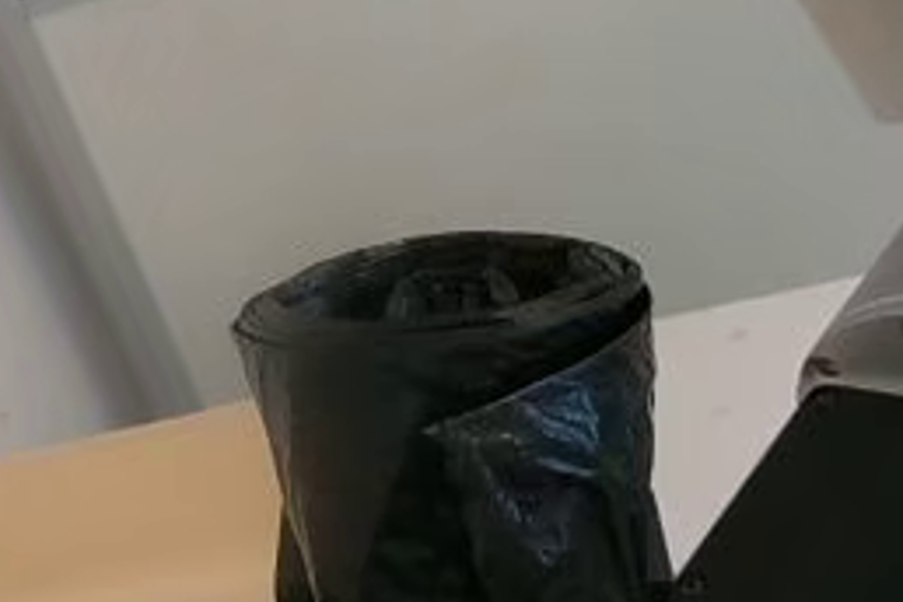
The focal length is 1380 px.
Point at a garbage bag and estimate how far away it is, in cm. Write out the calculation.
Pixel: (449, 383)
Opposite edges: (285, 541), (655, 516)
Size in the image = √((655 - 285)² + (541 - 516)²) = 371 px
Physical size ≈ 4.1 cm
Depth = focal length × physical size / size in the image = 1380 × 4.1 / 371 = 15.3 cm
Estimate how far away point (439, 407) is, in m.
0.140
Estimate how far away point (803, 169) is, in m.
0.867
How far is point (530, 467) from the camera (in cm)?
14.2
